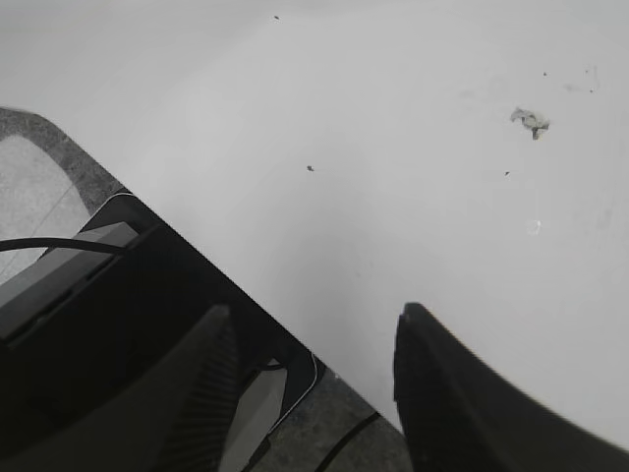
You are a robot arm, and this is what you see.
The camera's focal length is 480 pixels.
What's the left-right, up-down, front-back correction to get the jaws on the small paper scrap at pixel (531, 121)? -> Roughly 142 millimetres to the right, 2 millimetres up and 200 millimetres forward.
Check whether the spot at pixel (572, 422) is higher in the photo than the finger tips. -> No.
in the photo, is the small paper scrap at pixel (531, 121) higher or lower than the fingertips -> The small paper scrap at pixel (531, 121) is higher in the photo.
